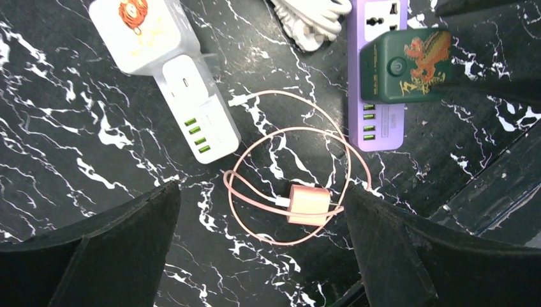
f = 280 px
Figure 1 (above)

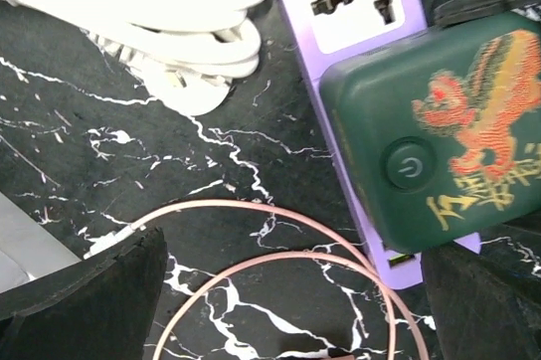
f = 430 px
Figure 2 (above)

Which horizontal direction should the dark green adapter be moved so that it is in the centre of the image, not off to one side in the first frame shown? Left
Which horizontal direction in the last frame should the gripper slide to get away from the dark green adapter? Left
